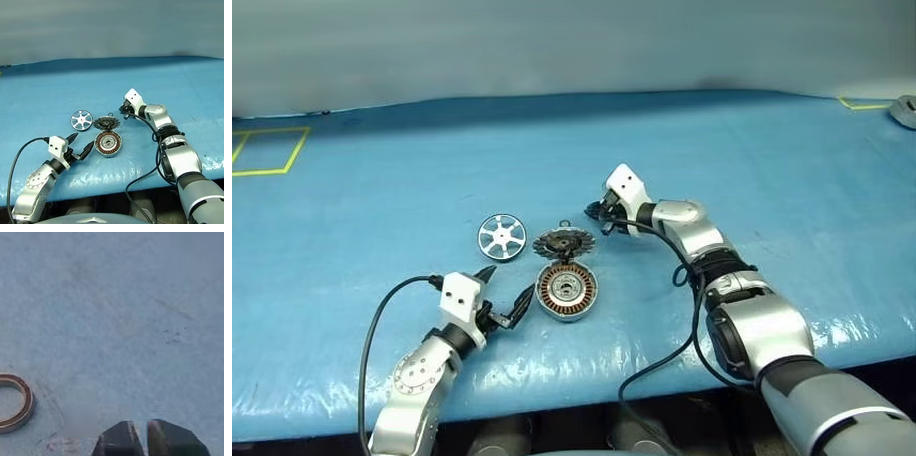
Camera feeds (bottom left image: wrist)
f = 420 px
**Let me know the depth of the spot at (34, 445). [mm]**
120 millimeters.

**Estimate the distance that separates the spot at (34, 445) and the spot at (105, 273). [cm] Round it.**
7 centimeters.

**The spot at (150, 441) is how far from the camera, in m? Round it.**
0.09 meters.

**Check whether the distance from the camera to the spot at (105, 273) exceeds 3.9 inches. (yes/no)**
Yes.

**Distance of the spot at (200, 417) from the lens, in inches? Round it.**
5 inches.

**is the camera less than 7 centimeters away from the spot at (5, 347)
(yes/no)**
No.

